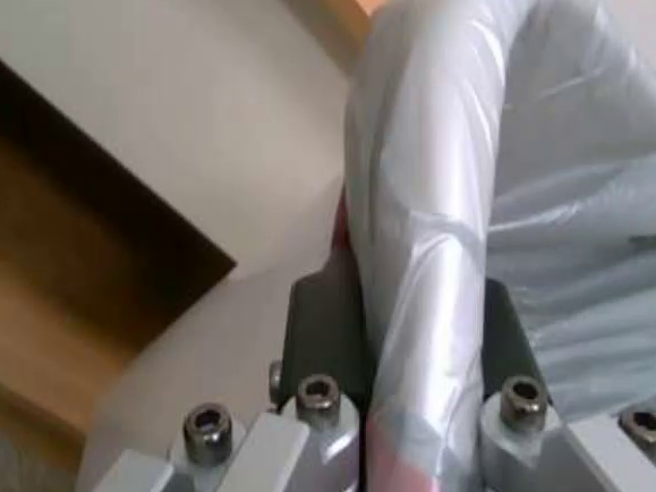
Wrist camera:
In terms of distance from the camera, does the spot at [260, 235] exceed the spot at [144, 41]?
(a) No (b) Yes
(b) Yes
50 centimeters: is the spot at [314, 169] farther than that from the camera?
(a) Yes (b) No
(b) No
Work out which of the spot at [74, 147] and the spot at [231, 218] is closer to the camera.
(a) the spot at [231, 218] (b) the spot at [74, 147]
(a) the spot at [231, 218]
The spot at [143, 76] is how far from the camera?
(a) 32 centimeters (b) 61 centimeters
(a) 32 centimeters
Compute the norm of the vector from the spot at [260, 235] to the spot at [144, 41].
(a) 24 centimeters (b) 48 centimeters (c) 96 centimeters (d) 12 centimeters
(d) 12 centimeters
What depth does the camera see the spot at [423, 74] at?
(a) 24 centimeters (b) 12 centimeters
(b) 12 centimeters
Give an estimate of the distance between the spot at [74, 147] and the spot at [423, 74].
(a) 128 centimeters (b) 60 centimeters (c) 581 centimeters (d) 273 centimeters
(b) 60 centimeters
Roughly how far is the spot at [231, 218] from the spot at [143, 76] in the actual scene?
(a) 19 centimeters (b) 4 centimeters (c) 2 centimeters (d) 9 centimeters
(d) 9 centimeters
